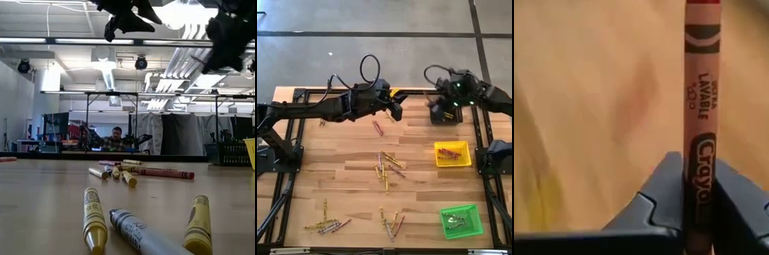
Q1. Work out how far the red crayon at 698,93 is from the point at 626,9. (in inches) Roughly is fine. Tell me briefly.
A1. It's about 17 in.

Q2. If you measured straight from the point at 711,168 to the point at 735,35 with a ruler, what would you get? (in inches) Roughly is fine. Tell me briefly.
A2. They're about 14 in apart.

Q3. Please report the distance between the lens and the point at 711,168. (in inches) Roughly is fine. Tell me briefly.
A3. About 3 in from the camera.

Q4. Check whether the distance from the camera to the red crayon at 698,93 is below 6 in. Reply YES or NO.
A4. YES

